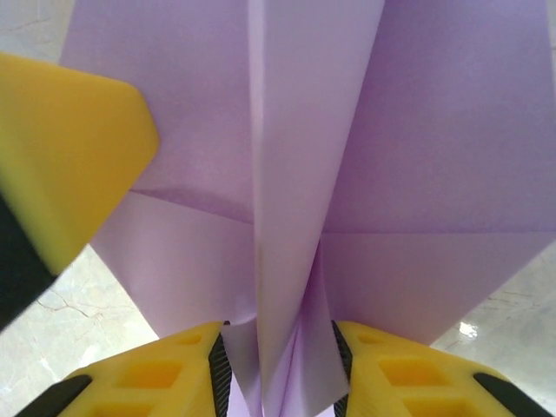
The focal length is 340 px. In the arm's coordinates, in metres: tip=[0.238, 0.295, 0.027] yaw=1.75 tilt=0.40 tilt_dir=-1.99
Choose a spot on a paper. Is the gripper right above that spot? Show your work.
Paper: pixel (406, 158)
Spot straight below the gripper: (279, 338)
Gap right in the picture ≈ 0.029 m
Gap up in the picture ≈ 0.049 m
Picture right, in the arm's axes = (cos(yaw), sin(yaw)) = (cos(1.75), sin(1.75)) = (-0.178, 0.984)
Picture up, in the arm's axes = (-sin(yaw), cos(yaw)) = (-0.984, -0.178)
Move = gap right * picture right + gap up * picture up = 0.029 * (-0.178, 0.984) + 0.049 * (-0.984, -0.178) = (-0.053, 0.020) m
New position = tip + move = (0.238, 0.295) + (-0.053, 0.020) = (0.185, 0.315) m
Distance to move = sqrt((-0.053)^2 + 0.020^2) = 0.057 m
Lined up (within 0.02 m)? 0.057 >= 0.02, so no
